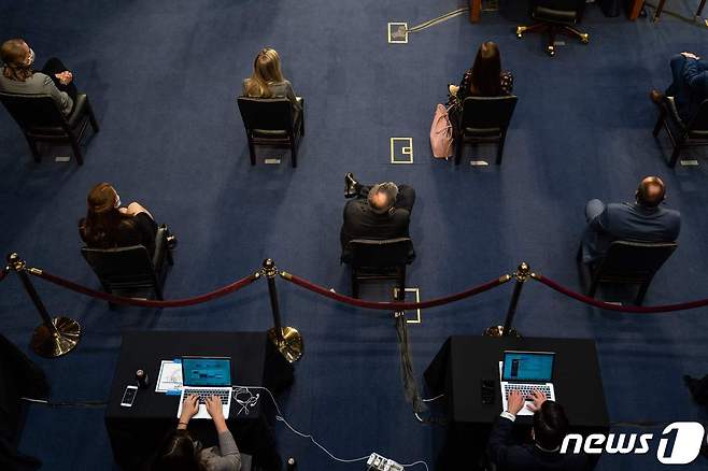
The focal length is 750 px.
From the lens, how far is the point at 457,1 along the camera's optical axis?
8961 millimetres

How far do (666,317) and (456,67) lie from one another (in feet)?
11.6

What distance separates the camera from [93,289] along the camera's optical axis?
5.86 metres

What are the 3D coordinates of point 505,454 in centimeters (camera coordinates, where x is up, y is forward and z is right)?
(-128, 441, 89)

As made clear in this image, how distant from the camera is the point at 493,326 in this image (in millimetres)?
6094

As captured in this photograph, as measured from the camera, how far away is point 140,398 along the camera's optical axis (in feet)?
16.0

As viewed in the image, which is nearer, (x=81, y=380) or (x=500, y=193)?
(x=81, y=380)

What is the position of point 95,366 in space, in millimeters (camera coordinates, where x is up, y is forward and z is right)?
(-1017, 5859, -2013)

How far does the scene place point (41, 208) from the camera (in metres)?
6.91

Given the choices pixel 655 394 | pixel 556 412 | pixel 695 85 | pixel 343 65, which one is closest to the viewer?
pixel 556 412

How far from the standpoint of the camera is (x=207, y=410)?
188 inches

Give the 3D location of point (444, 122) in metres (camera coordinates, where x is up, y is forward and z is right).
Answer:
(1.09, 7.21, 0.87)

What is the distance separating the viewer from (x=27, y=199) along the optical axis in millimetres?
6969

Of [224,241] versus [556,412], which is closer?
[556,412]

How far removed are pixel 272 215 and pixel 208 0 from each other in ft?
11.7

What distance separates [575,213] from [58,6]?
6.45 metres

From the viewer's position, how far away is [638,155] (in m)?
7.32

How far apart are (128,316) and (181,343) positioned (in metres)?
1.26

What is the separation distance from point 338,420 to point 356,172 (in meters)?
2.54

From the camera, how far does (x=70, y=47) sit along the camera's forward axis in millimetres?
8461

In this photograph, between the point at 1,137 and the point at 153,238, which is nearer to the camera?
the point at 153,238

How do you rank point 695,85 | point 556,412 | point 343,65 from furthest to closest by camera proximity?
point 343,65 > point 695,85 > point 556,412

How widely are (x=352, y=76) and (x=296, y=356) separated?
3476mm
